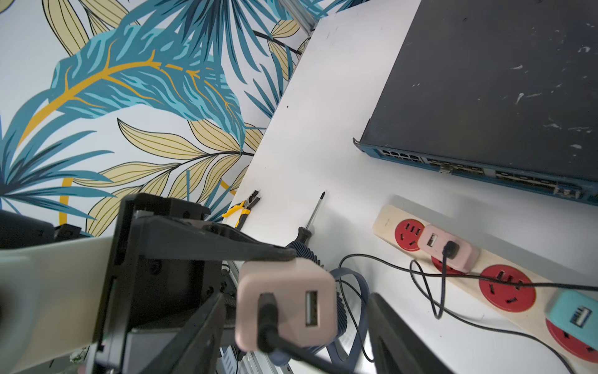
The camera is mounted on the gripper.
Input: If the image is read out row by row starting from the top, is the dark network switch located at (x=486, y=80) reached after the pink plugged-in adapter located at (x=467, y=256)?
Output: no
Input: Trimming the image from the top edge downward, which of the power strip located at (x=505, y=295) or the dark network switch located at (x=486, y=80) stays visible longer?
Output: the power strip
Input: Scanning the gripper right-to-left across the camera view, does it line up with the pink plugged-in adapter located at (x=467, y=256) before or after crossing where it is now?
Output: before
